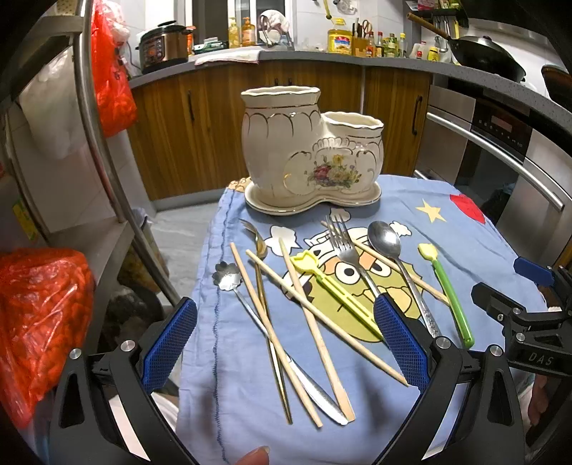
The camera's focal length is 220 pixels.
Input: For this image, determine the depth of point [323, 281].
Output: 19.8 centimetres.
Input: How far back from the lens is point [384, 345]?
Output: 15.2 centimetres.
Input: How far away does point [281, 224] sit from the point where this was shot?
Output: 26.3 centimetres.
Input: Distance of point [416, 210] from the lens?
Output: 28.8 centimetres.
Input: what depth is point [340, 419] at
Output: 11.0 centimetres.
Input: So how far away from us is point [110, 222] in this picture?
Output: 35.6 centimetres.
Input: Given 30 centimetres, is point [267, 390] nearer the camera than that?
Output: Yes.
Input: So how far is point [416, 210] from point [267, 390]?
Output: 30.1 centimetres.
